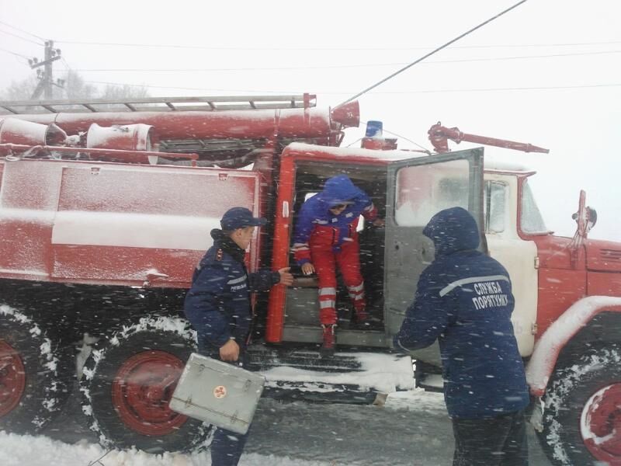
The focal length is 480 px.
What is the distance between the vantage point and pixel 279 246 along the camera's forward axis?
387cm

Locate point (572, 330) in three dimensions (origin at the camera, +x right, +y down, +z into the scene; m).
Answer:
(1.95, 0.73, 3.60)

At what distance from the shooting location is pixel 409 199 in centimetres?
399

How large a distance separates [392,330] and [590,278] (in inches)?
65.3

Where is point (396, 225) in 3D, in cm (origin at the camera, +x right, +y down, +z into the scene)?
(71, -6, 403)

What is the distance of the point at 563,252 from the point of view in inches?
155

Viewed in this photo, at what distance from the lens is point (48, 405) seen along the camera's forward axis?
3744 millimetres

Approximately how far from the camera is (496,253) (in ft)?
12.7

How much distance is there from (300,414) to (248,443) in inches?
32.6

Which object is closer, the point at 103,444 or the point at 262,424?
the point at 103,444

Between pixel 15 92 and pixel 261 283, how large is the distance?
169ft

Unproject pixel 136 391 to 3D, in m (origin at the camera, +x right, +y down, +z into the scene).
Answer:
(-1.35, 1.22, 3.74)

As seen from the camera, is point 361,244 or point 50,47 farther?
point 50,47

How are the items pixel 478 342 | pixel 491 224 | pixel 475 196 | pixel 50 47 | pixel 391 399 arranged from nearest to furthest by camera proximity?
pixel 478 342 → pixel 475 196 → pixel 491 224 → pixel 391 399 → pixel 50 47

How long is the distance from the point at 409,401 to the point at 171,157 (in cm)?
351

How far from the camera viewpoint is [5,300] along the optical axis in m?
3.79

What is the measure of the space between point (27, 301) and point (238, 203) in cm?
185

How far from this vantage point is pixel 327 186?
162 inches

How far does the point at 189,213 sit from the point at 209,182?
29 cm

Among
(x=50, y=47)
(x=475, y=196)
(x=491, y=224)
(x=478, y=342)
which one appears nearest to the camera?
(x=478, y=342)

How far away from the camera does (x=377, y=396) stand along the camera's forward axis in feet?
12.3

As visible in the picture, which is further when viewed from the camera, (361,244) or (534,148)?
(361,244)

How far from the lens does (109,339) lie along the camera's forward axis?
3699mm
